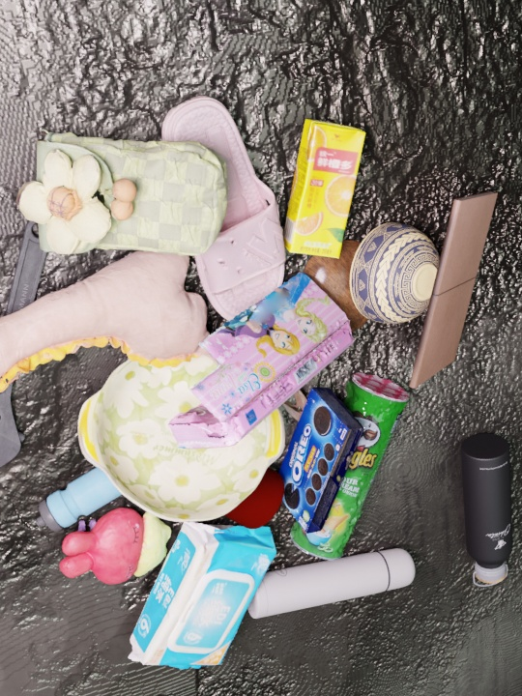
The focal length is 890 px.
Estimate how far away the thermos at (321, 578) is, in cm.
112.9
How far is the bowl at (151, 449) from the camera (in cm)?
93.3
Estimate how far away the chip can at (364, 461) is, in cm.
105.7
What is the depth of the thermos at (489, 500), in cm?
118.1
